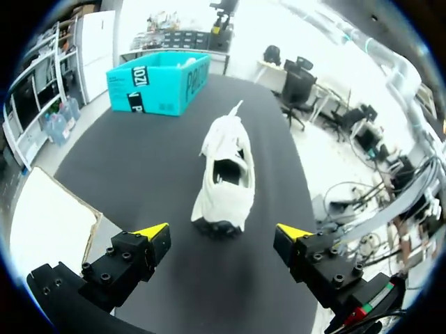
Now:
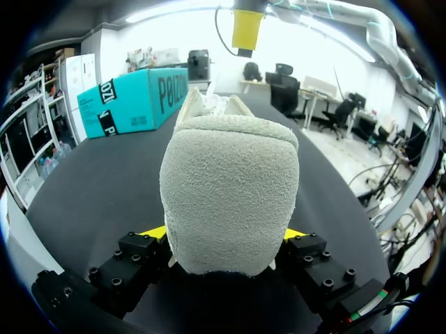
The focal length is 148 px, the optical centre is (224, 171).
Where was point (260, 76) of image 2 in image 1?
[280, 61]
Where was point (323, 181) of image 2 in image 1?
[290, 188]
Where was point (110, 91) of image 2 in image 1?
[143, 77]
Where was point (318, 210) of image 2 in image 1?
[278, 206]
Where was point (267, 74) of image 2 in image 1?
[287, 61]
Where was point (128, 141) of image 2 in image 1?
[156, 123]
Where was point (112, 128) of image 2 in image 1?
[140, 107]
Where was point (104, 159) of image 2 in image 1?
[137, 138]
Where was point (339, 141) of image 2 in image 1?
[338, 143]
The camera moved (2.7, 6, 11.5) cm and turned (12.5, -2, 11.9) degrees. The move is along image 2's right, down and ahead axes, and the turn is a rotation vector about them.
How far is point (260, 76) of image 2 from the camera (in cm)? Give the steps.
Same point in image 1: (280, 61)
Lens distortion: too large to triangulate
Estimated depth ≈ 243.5 cm
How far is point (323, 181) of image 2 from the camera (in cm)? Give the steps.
Same point in image 1: (290, 188)
Lens distortion: too large to triangulate
Estimated depth ≈ 19.7 cm
